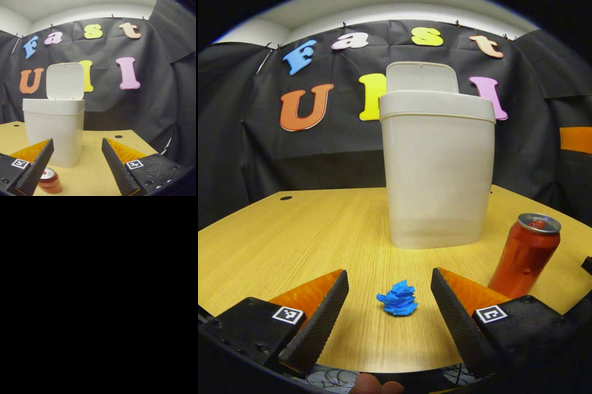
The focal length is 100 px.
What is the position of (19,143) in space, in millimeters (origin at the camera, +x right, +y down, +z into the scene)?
(-430, 308, 380)

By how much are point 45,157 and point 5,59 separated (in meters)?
1.50

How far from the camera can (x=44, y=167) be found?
79mm

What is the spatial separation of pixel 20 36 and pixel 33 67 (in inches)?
38.94

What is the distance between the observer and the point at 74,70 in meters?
0.44

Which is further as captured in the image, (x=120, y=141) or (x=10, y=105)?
(x=10, y=105)

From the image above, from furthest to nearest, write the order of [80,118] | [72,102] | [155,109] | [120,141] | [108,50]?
1. [108,50]
2. [155,109]
3. [120,141]
4. [80,118]
5. [72,102]

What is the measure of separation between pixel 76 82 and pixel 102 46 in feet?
2.02

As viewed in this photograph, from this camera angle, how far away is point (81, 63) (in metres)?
0.81

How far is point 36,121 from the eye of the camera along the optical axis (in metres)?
0.26

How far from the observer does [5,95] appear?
2.702 feet

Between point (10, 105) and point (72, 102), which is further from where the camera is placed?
point (10, 105)

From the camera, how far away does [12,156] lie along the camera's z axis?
5.9cm

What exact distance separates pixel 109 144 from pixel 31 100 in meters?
0.26

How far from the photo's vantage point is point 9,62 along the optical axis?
0.87m

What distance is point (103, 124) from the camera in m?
0.78

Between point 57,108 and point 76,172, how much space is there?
284 mm

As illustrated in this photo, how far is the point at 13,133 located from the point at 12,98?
0.59m

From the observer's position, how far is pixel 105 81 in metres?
0.78

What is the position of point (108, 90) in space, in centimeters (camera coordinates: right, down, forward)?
(8.4, -6.2, 76.8)

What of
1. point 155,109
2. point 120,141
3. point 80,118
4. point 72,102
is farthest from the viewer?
point 155,109

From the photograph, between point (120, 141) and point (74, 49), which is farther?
point (74, 49)

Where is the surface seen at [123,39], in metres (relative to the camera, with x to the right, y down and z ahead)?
(0.267, -0.619, 0.775)
